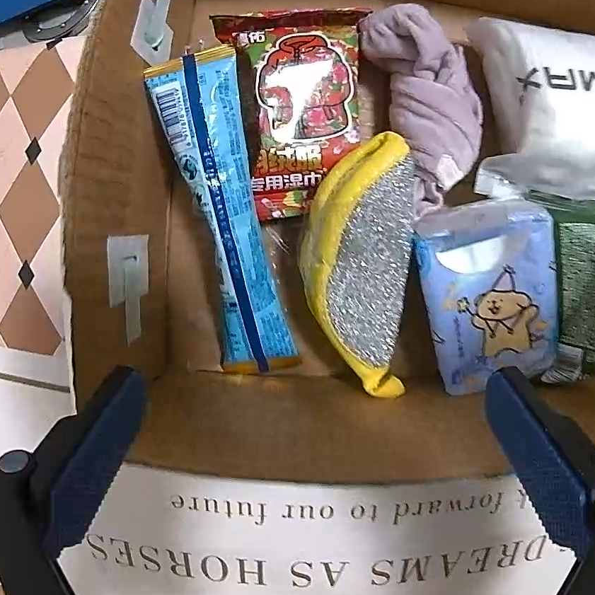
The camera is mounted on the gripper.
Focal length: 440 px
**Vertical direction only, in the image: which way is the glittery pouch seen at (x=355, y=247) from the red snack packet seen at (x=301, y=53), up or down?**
Down.

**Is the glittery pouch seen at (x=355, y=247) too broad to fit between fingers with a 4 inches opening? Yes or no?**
No.

